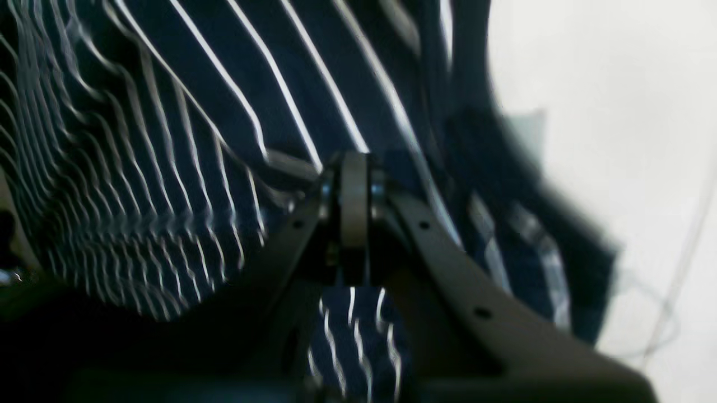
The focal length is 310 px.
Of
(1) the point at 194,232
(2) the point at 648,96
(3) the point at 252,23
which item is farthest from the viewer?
(1) the point at 194,232

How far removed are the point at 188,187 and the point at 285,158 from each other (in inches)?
4.25

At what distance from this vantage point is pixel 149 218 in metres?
0.29

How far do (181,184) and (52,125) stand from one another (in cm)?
18.0

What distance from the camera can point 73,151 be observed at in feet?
1.00

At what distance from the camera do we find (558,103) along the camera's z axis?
0.13 meters

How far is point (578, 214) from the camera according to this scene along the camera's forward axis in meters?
0.14

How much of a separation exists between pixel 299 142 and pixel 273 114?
0.02 metres

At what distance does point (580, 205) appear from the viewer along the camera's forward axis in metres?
0.14

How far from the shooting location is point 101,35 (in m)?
0.23

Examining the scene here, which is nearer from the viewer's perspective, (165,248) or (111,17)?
(111,17)

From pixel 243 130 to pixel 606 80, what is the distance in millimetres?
196

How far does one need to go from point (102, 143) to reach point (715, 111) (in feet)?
1.33

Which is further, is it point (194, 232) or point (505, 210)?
point (194, 232)

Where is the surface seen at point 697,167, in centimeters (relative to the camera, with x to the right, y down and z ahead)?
(13.5, -1.4, 12.0)

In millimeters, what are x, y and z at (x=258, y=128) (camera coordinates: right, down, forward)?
(-66, -48, 201)

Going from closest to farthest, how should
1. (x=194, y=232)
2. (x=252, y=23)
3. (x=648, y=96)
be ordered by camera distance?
(x=648, y=96) → (x=252, y=23) → (x=194, y=232)

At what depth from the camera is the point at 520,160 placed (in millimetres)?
145

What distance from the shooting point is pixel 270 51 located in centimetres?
17.6

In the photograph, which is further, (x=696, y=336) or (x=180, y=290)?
(x=180, y=290)

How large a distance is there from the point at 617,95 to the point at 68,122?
419 millimetres

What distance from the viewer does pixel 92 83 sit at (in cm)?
25.3

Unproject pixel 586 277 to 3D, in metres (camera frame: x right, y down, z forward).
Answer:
(0.113, 0.038, 0.152)
